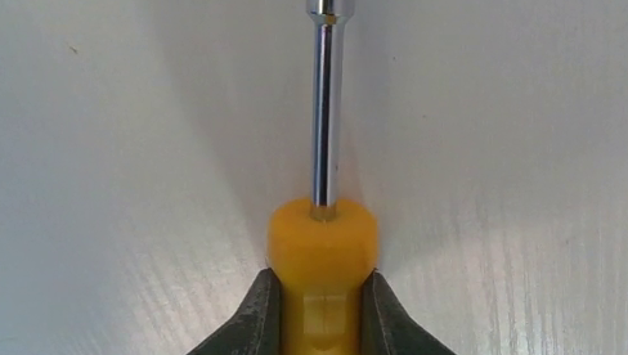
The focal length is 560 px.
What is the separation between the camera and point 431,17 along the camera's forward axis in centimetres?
12.1

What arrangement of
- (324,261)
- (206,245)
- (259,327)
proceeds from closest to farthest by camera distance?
(259,327) < (324,261) < (206,245)

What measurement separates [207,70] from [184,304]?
0.069m

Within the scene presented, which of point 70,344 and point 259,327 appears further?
point 70,344

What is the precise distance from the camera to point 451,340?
0.157 m

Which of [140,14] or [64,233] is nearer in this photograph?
[140,14]

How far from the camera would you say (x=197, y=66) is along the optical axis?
13.1 cm

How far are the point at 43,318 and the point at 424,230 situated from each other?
0.117 m

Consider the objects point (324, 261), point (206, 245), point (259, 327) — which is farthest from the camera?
point (206, 245)

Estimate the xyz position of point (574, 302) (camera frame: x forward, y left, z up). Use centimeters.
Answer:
(14.8, -7.2, -3.4)

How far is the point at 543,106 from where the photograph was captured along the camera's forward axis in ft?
0.416

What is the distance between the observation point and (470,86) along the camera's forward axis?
0.416ft

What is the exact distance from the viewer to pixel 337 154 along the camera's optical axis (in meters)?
0.127

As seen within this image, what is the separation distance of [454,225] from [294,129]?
4.8 centimetres

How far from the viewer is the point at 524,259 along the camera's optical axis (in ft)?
0.471

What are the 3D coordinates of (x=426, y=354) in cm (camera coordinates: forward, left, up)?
(8.7, -1.8, -2.9)

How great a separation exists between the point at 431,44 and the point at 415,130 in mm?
20

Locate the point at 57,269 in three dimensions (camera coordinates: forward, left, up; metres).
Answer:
(0.159, 0.074, -0.026)

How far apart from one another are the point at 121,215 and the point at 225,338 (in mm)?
68

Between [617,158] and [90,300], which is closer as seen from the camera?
[617,158]

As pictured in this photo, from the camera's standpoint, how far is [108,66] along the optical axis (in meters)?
0.133

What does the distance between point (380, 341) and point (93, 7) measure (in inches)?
3.77

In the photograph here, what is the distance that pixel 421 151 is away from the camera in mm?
134
